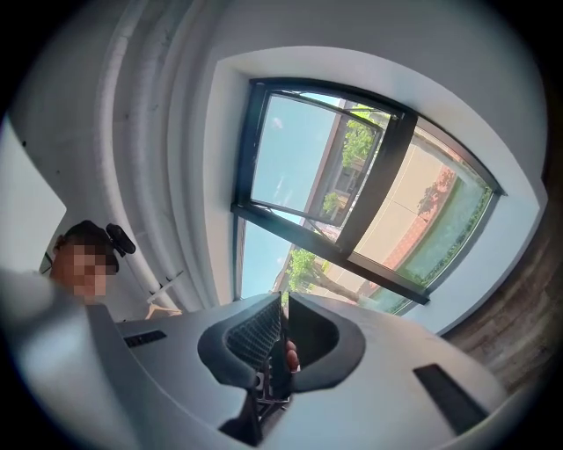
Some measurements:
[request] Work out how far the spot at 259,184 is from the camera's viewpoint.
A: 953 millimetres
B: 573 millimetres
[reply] A
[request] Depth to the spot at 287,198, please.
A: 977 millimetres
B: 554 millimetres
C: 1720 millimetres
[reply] A
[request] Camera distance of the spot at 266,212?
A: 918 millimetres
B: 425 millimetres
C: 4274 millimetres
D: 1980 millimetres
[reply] A
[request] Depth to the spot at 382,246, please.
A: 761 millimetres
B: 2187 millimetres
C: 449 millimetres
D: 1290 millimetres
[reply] A
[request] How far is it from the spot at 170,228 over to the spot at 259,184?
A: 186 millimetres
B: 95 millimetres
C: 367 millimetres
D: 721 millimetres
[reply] D
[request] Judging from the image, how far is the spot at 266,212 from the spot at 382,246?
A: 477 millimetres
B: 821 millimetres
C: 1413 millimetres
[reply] B
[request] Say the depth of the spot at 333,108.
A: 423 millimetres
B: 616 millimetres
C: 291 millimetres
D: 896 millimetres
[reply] B
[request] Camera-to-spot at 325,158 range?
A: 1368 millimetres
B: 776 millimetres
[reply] B
